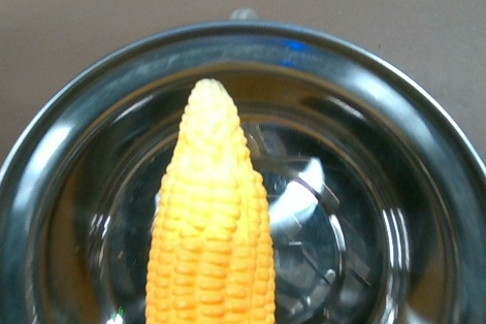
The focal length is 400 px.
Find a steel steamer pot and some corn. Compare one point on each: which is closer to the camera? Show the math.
Steel steamer pot: at (395, 298), depth ≈ 25.4 cm
Corn: at (209, 311), depth ≈ 12.6 cm
Comparison: 12.6 < 25.4
Closer to the camera: corn
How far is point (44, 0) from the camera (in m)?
0.319
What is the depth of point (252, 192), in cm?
13.2
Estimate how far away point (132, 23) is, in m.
0.316
